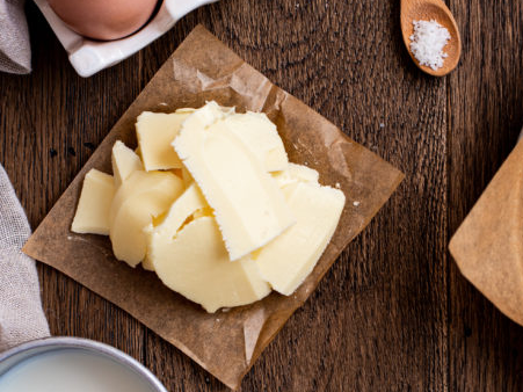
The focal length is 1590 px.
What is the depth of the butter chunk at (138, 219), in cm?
63.1
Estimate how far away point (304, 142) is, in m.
0.65
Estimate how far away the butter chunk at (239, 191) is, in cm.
62.7
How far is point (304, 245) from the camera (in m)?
0.64
